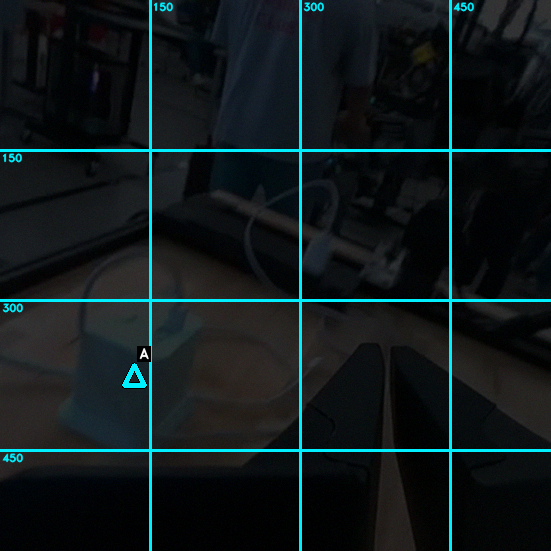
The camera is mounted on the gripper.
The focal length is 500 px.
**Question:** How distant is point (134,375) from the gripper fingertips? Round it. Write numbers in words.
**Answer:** Twenty-eight centimetres.

